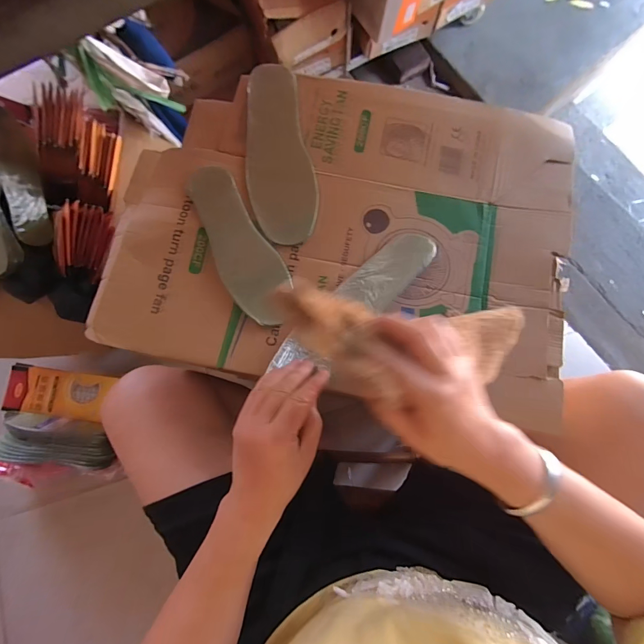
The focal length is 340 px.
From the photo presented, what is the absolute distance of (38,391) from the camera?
2.555ft

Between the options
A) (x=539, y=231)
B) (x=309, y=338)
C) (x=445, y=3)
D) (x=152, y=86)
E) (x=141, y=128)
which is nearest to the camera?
(x=309, y=338)

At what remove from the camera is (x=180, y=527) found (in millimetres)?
466

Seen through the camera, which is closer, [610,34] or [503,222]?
[503,222]

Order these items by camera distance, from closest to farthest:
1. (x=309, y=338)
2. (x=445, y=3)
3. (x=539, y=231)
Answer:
(x=309, y=338), (x=539, y=231), (x=445, y=3)

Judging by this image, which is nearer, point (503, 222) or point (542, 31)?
point (503, 222)

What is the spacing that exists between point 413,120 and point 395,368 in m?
0.371

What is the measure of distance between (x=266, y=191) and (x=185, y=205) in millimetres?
102

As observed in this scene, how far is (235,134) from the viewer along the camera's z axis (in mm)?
457

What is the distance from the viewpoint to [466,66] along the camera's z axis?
1020 millimetres

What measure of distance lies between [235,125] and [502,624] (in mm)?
572

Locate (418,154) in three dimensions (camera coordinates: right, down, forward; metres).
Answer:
(0.127, -0.220, 0.453)

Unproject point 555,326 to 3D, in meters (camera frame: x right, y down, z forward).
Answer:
(0.273, 0.006, 0.402)

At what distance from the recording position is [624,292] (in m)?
0.953

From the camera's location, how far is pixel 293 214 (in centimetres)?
43.5

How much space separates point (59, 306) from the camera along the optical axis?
590 mm

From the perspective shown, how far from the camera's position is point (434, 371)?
0.254 m

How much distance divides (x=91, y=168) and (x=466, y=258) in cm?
65.9

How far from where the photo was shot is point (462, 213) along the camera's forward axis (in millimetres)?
441

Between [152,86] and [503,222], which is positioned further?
[152,86]

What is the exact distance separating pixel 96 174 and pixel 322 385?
0.620 m

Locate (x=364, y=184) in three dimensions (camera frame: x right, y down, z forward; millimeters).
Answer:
(56, -177, 444)

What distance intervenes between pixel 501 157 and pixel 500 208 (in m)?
0.072
